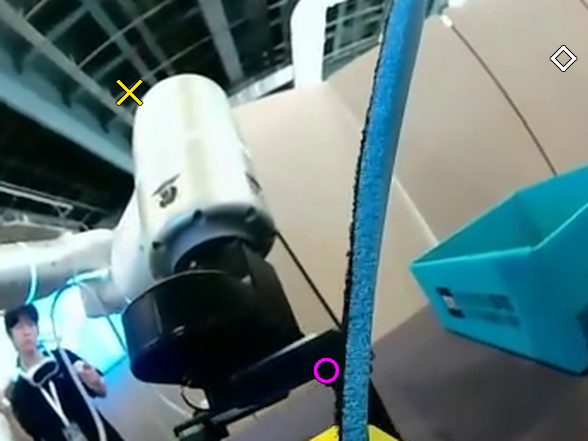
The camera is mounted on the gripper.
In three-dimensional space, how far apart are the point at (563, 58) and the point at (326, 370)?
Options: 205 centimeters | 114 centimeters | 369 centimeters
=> 205 centimeters
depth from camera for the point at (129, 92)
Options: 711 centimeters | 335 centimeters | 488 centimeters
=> 488 centimeters
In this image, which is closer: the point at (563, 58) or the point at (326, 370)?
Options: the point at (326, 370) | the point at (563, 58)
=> the point at (326, 370)
